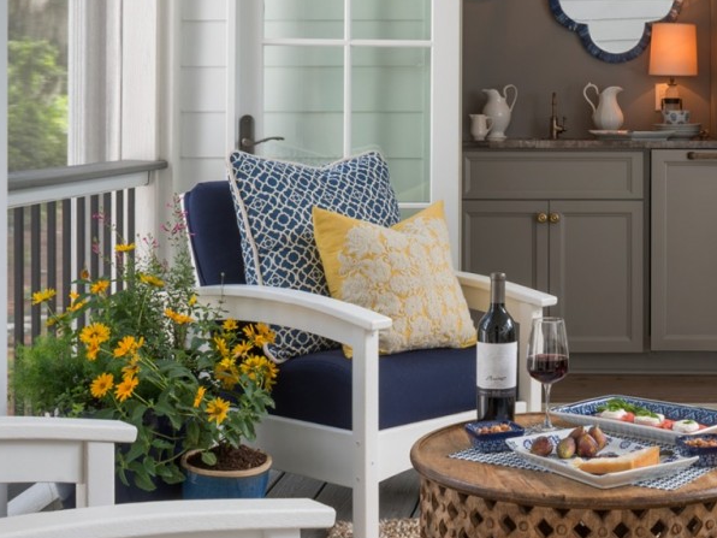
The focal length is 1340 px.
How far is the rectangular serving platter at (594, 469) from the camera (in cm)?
216.2
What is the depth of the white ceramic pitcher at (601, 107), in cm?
632.4
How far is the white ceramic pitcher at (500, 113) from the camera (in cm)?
625.0
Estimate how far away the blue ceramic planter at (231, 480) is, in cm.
315.0
